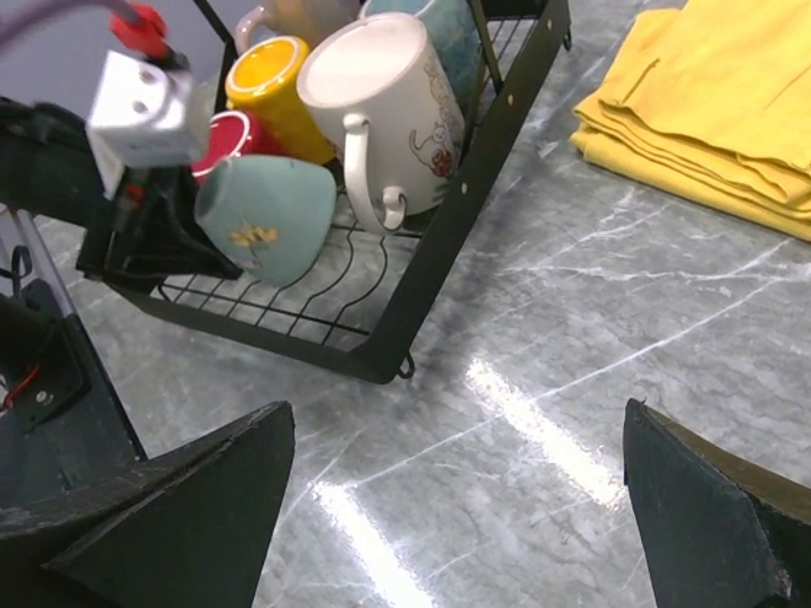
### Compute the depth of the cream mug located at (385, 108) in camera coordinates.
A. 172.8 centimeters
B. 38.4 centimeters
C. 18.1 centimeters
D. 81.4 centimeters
B. 38.4 centimeters

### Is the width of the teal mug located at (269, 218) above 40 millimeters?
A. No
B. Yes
B. Yes

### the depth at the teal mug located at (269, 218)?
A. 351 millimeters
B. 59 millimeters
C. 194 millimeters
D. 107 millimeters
A. 351 millimeters

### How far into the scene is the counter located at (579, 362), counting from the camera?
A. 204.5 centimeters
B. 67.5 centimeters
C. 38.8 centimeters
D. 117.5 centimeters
C. 38.8 centimeters

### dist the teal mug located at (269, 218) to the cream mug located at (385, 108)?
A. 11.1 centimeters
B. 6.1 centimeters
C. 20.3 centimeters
A. 11.1 centimeters

